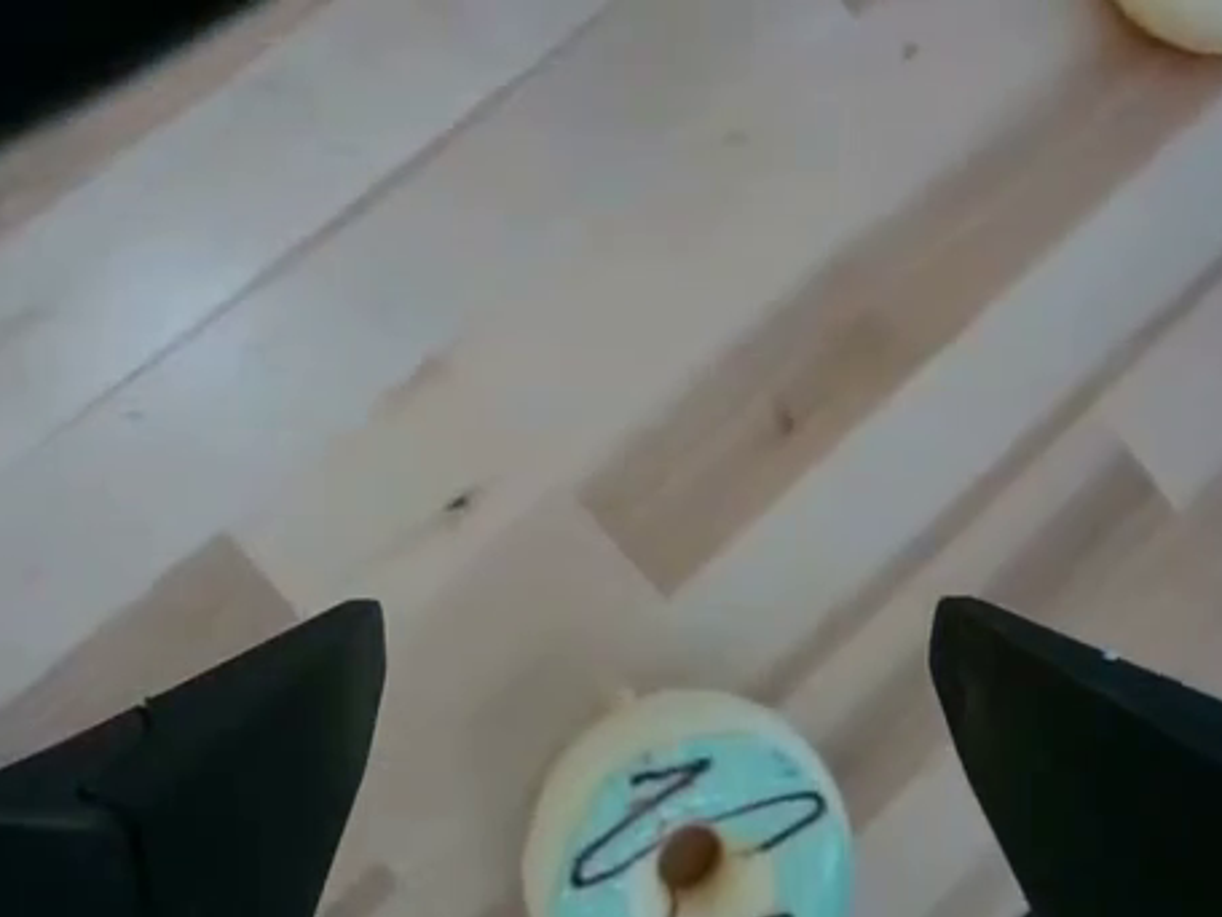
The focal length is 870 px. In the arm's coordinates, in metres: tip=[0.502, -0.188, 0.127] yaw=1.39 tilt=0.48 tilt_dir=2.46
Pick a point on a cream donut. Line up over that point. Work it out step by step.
Cream donut: at (684, 859)
Where the gripper would land: (515, 597)
Gap right in the picture ~ 0.043 m
Gap up in the picture ~ -0.067 m
Picture right, in the arm's axes = (cos(yaw), sin(yaw)) = (cos(1.39), sin(1.39)) = (0.180, 0.984)
Picture up, in the arm's axes = (-sin(yaw), cos(yaw)) = (-0.984, 0.180)
Move = gap right * picture right + gap up * picture up = 0.043 * (0.180, 0.984) + (-0.067) * (-0.984, 0.180) = (0.074, 0.030) m
Target = tip + move = (0.502, -0.188) + (0.074, 0.030) = (0.576, -0.158) m
Distance to move = sqrt(0.074**2 + 0.030**2) = 0.080 m
Lined up already (within 0.02 m)? 0.080 >= 0.02, so no
